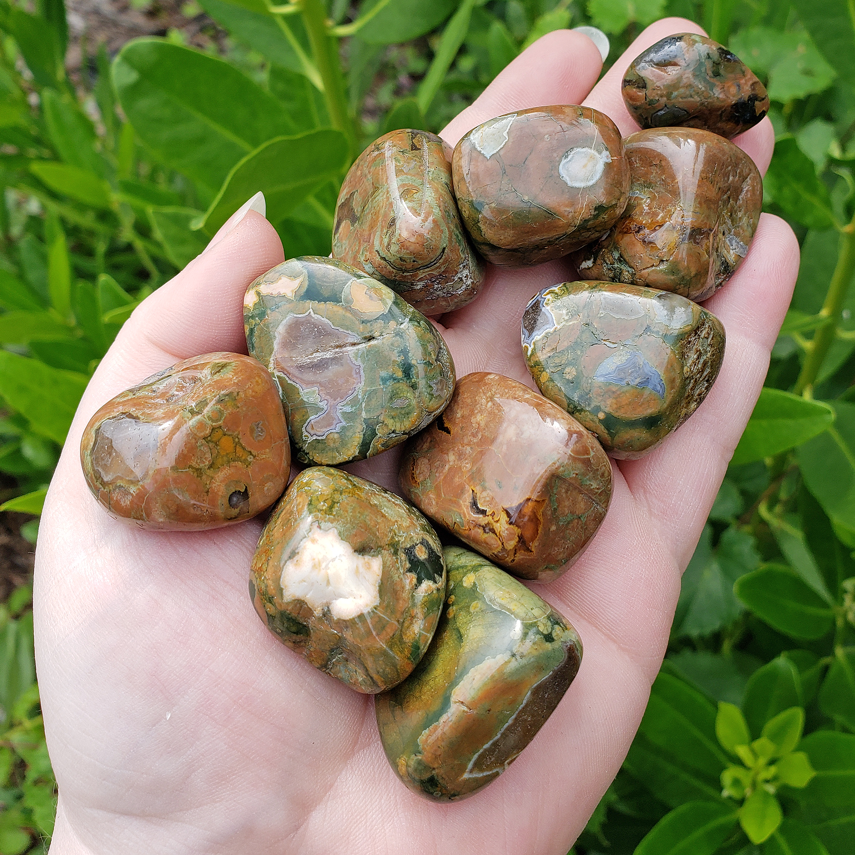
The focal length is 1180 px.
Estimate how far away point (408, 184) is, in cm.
28.5
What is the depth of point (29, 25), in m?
0.377
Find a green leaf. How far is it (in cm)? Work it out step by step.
Position in the image: (193, 108)
Opposite edges: (113, 62), (260, 144)
Size in the image = sqrt((260 - 113)^2 + (144 - 62)^2) = 168 px
True size: about 4.5 cm
Distance = focal length * true size / size in the image = 1180 * 4.5 / 168 = 31.6 cm
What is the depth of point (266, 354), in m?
0.273
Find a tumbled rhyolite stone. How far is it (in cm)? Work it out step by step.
Position in the image: (477, 683)
Opposite edges: (420, 792), (525, 587)
Size in the image = sqrt((525 - 420)^2 + (792 - 587)^2) = 230 px
True size: about 4.9 cm
Distance = focal length * true size / size in the image = 1180 * 4.9 / 230 = 25.1 cm
